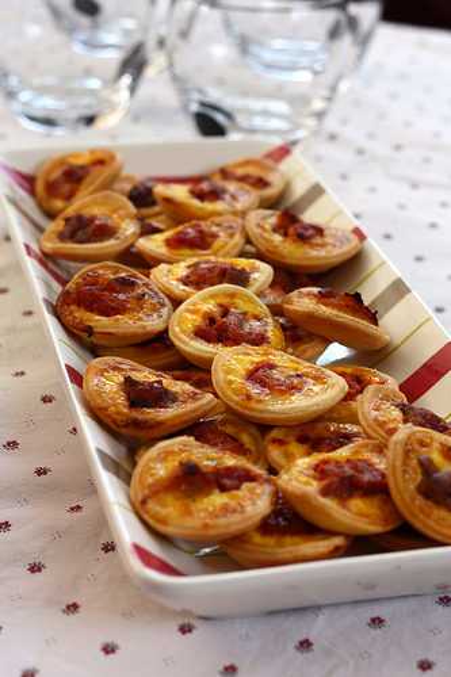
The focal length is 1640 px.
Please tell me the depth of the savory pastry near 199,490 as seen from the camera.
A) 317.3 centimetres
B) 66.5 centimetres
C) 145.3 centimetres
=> B
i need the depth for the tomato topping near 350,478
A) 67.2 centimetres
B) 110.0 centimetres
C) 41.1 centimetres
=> A
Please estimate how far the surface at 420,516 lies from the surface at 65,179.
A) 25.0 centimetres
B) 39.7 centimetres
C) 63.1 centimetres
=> B
